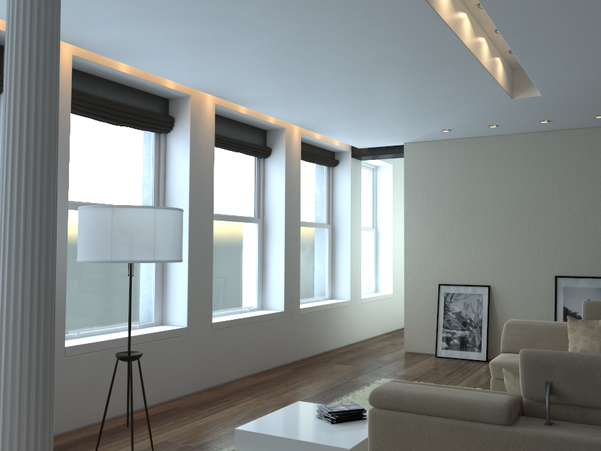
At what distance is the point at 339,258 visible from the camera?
9475mm

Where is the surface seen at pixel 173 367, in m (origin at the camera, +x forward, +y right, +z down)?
(5.88, -1.22, 1.37)

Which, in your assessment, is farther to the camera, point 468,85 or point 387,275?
point 387,275

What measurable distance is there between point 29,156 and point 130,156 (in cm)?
419

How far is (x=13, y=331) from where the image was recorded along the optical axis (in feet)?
5.99

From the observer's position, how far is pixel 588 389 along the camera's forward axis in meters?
2.92

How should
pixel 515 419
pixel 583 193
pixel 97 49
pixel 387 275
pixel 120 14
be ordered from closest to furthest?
pixel 515 419 → pixel 120 14 → pixel 97 49 → pixel 583 193 → pixel 387 275

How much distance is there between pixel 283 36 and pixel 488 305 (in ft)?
16.5

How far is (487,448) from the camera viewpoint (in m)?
2.97

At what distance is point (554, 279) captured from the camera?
300 inches

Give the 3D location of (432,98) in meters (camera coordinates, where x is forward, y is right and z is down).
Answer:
(6.12, 1.35, -1.30)

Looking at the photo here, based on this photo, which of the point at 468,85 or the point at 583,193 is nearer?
the point at 468,85

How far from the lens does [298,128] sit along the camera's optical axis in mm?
8014

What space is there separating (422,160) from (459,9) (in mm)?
4234

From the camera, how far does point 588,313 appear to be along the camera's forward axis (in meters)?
6.06

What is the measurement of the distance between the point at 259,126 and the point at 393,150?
2397mm

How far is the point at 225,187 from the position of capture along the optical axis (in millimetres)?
7236

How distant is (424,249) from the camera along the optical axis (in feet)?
27.9

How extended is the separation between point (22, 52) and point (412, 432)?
99.2 inches

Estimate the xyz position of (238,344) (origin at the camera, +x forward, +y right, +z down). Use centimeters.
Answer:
(680, -69, 133)

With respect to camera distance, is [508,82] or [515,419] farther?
[508,82]

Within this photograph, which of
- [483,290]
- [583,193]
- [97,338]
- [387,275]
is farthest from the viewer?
[387,275]

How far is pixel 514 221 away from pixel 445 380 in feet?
7.99
